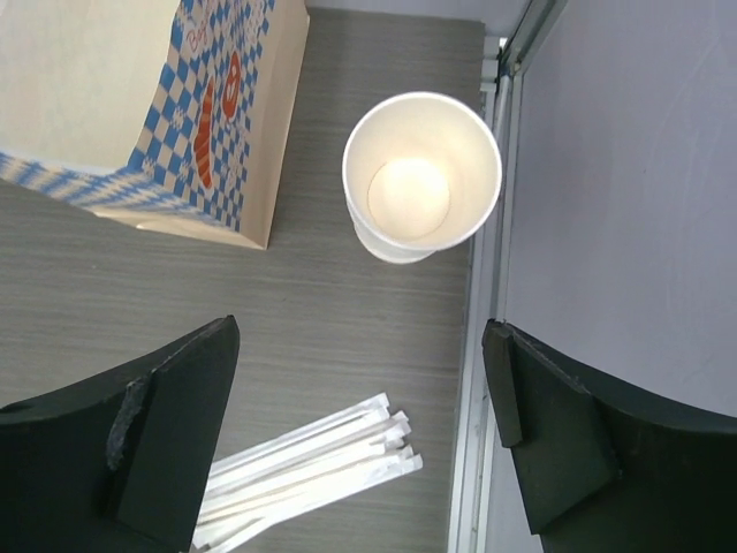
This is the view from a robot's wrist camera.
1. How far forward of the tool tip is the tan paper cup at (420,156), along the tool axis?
18.5 centimetres
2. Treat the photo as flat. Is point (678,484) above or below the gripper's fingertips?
Below
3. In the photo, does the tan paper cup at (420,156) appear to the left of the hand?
No
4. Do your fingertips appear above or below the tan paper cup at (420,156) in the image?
Below
